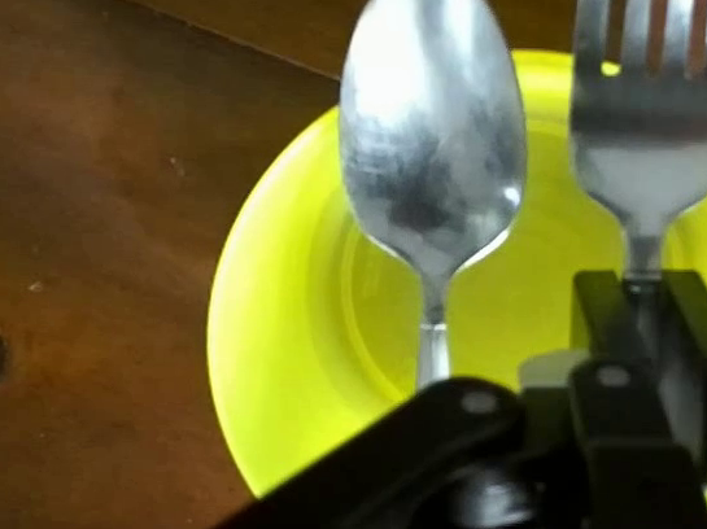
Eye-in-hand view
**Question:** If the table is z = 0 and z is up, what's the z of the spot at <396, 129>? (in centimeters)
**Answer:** 6.0 centimetres

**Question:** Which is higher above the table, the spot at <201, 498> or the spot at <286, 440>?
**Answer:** the spot at <286, 440>

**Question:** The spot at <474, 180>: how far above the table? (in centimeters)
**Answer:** 5.8 centimetres

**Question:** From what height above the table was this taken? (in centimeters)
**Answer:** 21.9 centimetres

